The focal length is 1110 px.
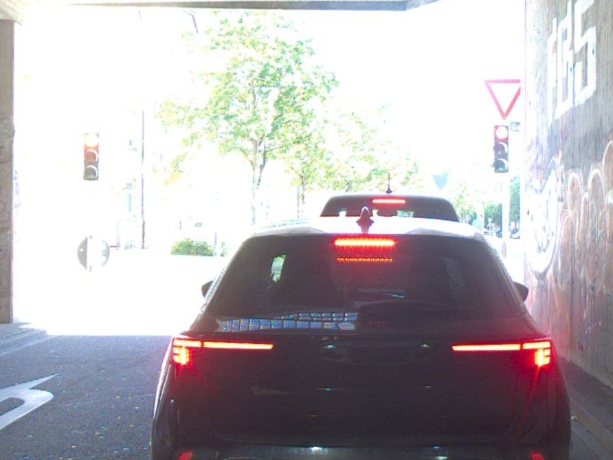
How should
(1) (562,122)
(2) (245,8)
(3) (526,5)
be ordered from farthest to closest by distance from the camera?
(2) (245,8)
(3) (526,5)
(1) (562,122)

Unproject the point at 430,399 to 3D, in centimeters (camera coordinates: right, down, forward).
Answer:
(48, 63, 431)

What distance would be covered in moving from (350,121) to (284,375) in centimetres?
7472

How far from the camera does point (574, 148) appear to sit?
11793mm

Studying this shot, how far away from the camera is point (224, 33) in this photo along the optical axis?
5470cm

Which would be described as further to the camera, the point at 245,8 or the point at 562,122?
the point at 245,8

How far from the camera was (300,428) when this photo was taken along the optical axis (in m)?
4.27

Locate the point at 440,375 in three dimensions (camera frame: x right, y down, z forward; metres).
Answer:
(0.51, 0.53, 4.24)

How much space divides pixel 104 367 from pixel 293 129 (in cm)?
4918

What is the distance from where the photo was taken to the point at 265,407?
432 centimetres

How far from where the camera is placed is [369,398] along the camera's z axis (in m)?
4.23

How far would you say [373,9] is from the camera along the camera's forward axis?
17.6 metres

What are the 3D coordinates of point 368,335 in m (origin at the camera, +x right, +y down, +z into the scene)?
(0.24, 0.39, 4.25)

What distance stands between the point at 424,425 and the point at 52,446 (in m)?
4.22

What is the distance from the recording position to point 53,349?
13561 mm

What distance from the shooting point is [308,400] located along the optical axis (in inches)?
169

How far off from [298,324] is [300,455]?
49 centimetres

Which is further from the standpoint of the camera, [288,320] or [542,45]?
[542,45]

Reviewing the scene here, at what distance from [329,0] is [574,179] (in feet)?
22.8

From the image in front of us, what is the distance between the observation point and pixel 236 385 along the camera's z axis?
4374 millimetres

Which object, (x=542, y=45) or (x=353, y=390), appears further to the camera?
(x=542, y=45)

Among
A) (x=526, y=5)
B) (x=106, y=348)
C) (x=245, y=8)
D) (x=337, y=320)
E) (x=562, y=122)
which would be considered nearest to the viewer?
(x=337, y=320)

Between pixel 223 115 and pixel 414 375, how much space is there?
51.0m
